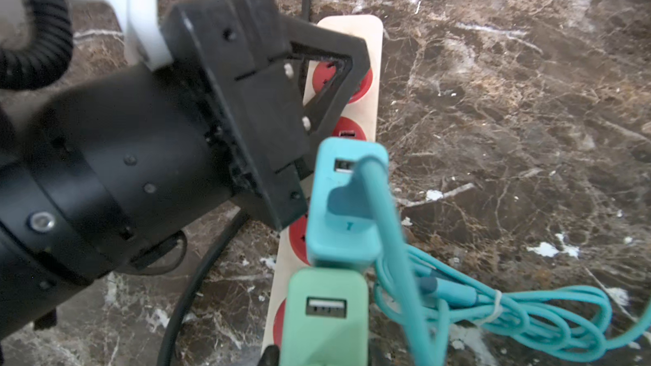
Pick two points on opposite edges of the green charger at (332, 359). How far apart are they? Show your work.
Real span ≈ 2.5 cm
Edges: (279, 357), (367, 361)
Apparent span = √((367 − 279)² + (361 − 357)²) = 88 px
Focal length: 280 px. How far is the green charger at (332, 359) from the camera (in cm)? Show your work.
Distance = focal length × real span ÷ apparent span = 280 × 2.5 ÷ 88 = 8.0 cm
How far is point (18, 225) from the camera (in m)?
0.071
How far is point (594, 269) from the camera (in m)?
0.144
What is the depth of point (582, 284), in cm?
14.2
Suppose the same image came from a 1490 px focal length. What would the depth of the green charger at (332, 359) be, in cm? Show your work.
Distance = focal length × real span ÷ apparent span = 1490 × 2.5 ÷ 88 = 42.3 cm
